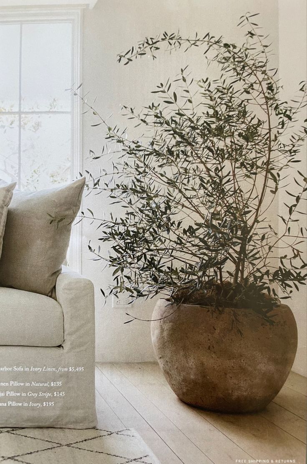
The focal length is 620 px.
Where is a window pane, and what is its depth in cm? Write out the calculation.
Location: (46, 66)
Endpoints: (44, 110), (47, 23)
Size in pixels = √((47 − 44)² + (110 − 23)²) = 87 px
Real size ≈ 49.7 cm
Distance from the camera = focal length × real size ÷ size in pixels = 620 × 49.7 ÷ 87 = 354.2 cm
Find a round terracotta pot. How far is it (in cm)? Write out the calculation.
Location: (224, 355)
Endpoints: (152, 343), (290, 365)
Size in pixels = √((290 − 152)² + (365 − 343)²) = 140 px
Real size ≈ 56.0 cm
Distance from the camera = focal length × real size ÷ size in pixels = 620 × 56.0 ÷ 140 = 248.0 cm
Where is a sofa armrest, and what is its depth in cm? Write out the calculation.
Location: (77, 312)
Endpoints: (68, 268), (84, 360)
Size in pixels = √((84 − 68)² + (360 − 268)²) = 93 px
Real size ≈ 38.7 cm
Distance from the camera = focal length × real size ÷ size in pixels = 620 × 38.7 ÷ 93 = 258.0 cm
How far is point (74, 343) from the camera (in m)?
2.56
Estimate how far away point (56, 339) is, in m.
2.56
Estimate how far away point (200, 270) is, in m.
2.44
